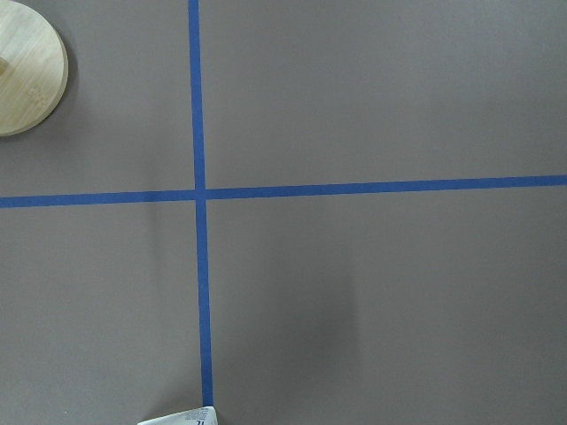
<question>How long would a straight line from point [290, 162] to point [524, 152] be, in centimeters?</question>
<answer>23.0 centimeters</answer>
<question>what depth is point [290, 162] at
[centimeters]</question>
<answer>39.3 centimeters</answer>
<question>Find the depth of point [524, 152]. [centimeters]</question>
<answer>40.2 centimeters</answer>
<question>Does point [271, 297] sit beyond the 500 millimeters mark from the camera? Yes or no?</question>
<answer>no</answer>
